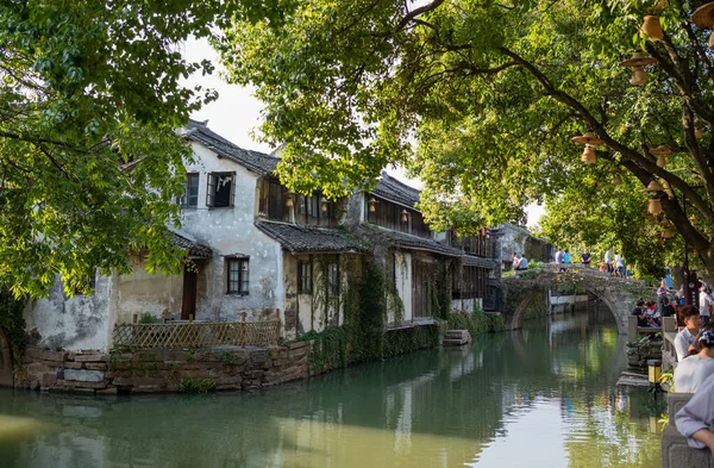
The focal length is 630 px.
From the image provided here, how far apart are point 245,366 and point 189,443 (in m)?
5.59

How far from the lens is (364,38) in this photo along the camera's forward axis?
9.72m

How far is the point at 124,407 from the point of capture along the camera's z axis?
15156 millimetres

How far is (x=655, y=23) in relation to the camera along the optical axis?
654 centimetres

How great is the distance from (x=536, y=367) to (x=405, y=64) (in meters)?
16.4

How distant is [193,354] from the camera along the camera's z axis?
670 inches

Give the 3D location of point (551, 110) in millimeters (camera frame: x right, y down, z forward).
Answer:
(3714, -2363, 12031)

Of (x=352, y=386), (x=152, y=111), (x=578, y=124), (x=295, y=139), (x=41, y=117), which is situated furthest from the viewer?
(x=352, y=386)

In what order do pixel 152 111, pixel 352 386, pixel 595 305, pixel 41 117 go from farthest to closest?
pixel 595 305, pixel 352 386, pixel 41 117, pixel 152 111

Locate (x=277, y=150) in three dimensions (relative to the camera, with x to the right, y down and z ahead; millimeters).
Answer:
(-3349, -3525, 26672)

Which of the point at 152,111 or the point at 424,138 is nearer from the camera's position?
the point at 152,111

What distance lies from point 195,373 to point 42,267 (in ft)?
27.3

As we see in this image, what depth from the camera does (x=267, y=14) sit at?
7035 mm

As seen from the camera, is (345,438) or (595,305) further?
(595,305)

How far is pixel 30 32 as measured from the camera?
6258mm

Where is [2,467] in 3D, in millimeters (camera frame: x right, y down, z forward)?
(-5960, 3927, 10609)

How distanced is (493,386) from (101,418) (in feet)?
37.7

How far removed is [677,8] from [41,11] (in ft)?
21.9

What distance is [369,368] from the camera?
74.5ft

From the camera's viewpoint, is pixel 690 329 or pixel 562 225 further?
pixel 562 225

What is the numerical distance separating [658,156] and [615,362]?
53.9ft

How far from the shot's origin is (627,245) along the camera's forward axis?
19.4 metres

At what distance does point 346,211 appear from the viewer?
82.2 ft
